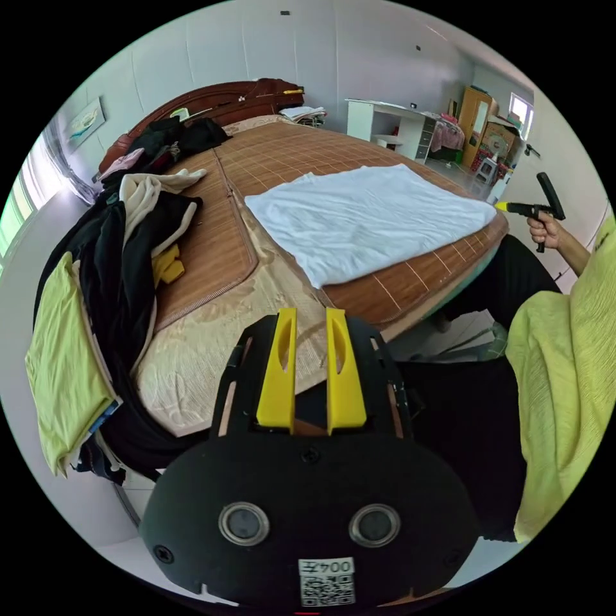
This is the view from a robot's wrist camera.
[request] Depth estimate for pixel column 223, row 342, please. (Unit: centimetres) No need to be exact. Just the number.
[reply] 25
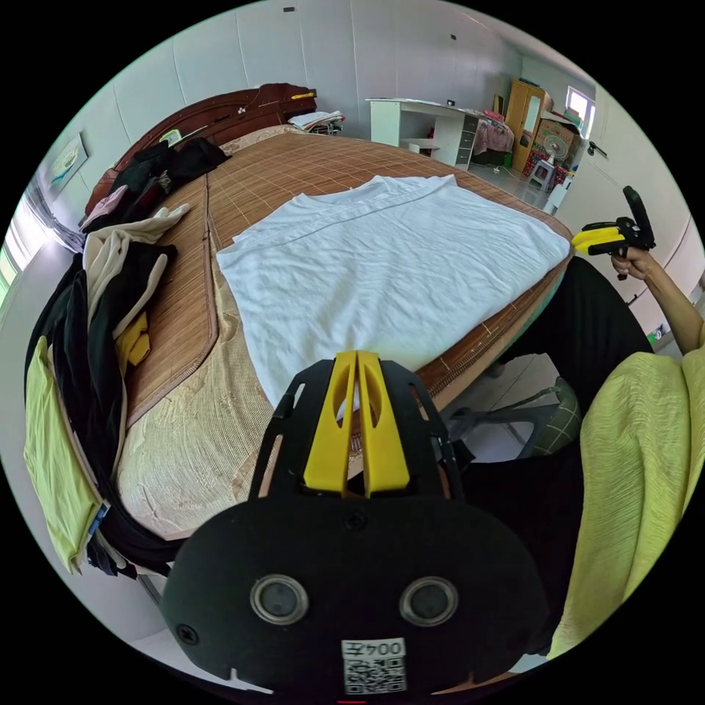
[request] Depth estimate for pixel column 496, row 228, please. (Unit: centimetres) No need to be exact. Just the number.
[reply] 34
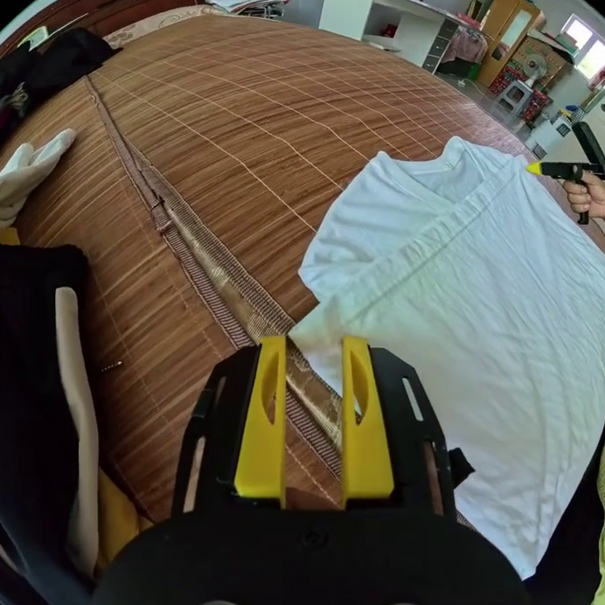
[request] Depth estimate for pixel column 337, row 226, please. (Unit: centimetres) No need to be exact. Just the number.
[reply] 27
